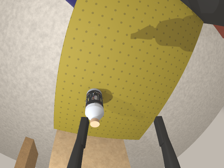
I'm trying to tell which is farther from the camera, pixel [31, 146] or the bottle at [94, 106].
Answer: Pixel [31, 146], by depth.
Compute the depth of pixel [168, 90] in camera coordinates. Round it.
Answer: Looks like 54 centimeters.
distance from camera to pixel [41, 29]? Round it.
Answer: About 106 centimeters.
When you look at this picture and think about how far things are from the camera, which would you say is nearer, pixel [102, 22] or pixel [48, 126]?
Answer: Pixel [102, 22] is the nearer one.
